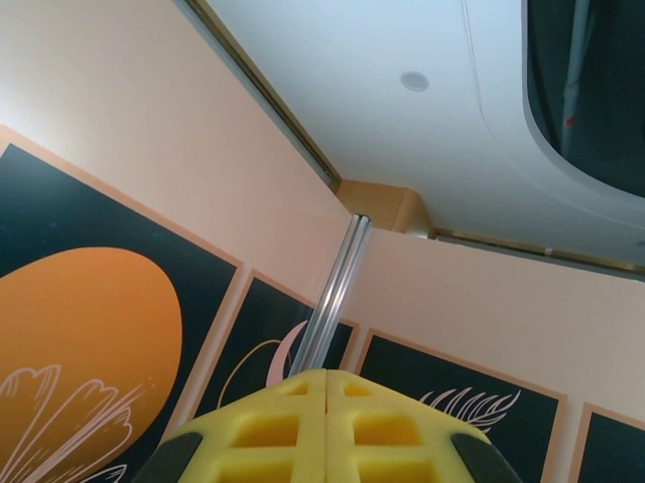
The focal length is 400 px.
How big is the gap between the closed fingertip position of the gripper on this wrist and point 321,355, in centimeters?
69.0

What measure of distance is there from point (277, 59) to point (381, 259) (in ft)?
5.93

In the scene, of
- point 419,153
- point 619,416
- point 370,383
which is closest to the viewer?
point 370,383

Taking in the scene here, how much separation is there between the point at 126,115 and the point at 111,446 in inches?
14.54

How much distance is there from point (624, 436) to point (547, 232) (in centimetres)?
270.4

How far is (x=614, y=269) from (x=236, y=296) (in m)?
3.30

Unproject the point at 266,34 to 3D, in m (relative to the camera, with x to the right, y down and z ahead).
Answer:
(-0.280, -1.086, 2.054)

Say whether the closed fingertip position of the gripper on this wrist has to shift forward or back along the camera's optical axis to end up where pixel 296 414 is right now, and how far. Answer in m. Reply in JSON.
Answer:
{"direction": "back", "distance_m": 0.023}

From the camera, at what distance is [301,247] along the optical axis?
696 millimetres

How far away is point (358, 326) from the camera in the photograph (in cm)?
76.2

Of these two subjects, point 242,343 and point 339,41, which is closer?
point 242,343

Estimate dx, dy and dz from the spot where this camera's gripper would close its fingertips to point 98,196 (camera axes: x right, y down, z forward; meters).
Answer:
(-0.216, -0.080, 0.289)

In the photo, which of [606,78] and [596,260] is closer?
[606,78]

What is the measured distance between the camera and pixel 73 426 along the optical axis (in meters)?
0.41

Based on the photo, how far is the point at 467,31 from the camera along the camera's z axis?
5.180ft

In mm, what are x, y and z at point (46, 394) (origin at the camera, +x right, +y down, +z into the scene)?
(-264, 146, 381)

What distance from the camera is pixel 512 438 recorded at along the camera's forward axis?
0.59 metres

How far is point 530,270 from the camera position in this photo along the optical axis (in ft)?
2.19

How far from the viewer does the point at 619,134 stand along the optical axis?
211.0cm

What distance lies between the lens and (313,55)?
6.801 ft

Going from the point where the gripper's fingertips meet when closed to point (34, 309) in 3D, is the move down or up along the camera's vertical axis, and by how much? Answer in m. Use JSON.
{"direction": "down", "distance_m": 0.025}

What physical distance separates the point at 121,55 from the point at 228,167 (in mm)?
177

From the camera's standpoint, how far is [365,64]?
1.99 meters

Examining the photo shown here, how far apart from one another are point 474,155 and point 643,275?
167.7 centimetres

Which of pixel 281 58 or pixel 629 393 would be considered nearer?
pixel 629 393

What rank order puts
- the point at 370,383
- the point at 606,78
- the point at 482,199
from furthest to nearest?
the point at 482,199 > the point at 606,78 > the point at 370,383

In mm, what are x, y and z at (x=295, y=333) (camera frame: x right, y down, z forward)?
(-46, 166, 736)
